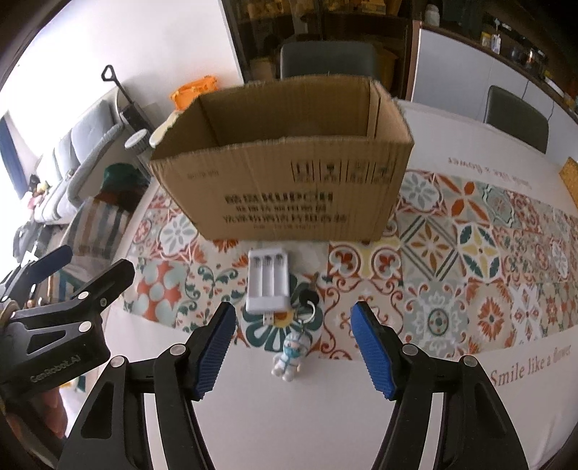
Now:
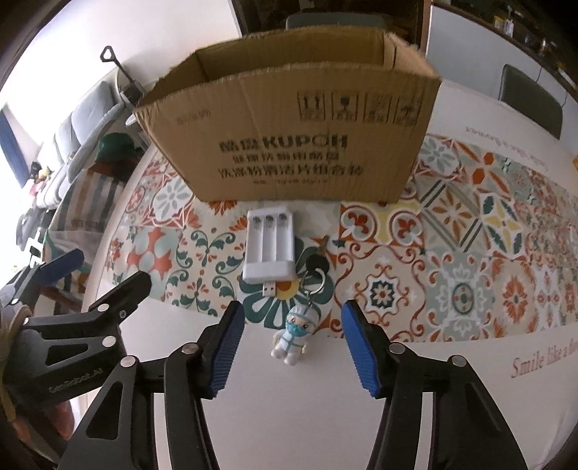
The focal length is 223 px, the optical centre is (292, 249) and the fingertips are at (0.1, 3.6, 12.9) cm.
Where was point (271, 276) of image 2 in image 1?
[270, 308]
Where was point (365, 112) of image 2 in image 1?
[347, 175]
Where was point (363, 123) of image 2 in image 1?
[346, 183]
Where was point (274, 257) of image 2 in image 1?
[272, 292]
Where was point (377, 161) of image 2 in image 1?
[359, 211]
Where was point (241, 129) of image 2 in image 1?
[243, 187]
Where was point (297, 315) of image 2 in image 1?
[292, 341]
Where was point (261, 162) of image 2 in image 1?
[260, 212]
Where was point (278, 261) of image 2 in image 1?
[276, 295]
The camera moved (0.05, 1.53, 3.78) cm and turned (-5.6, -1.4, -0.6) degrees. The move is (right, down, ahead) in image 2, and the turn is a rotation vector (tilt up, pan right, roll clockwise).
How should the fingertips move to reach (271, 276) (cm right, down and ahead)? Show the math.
Match in image 1: (270, 308)
Lens distortion: small
Corrected for the turn = (270, 308) rotated by (5.6, 1.4, 0.6) degrees = (275, 285)
Shift in y = 285 - 276 = 9 px, too small to triangulate
Estimated depth ≈ 19.3 cm
Right of the camera = (x - centre x) * depth / focal length = (271 - 292) * 19.3 / 223 = -1.8 cm
Down from the camera = (y - centre y) * depth / focal length = (276 - 249) * 19.3 / 223 = 2.3 cm
From the fingertips = (right, down, depth) - fingertips = (-1.8, 2.3, 19.3) - (0.1, 3.6, 12.9) = (-1.9, -1.3, 6.4) cm
Between the fingers? no
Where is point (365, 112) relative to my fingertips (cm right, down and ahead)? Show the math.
Match in image 1: (347, 175)
Lens distortion: too large to triangulate
Estimated depth ≈ 12.0 cm
Right of the camera ≈ 4.7 cm
Down from the camera ≈ -8.9 cm
From the fingertips = (right, down, depth) - fingertips = (4.7, -8.9, 12.0) - (0.1, 3.6, 12.9) = (4.6, -12.5, -0.9) cm
Between the fingers? no
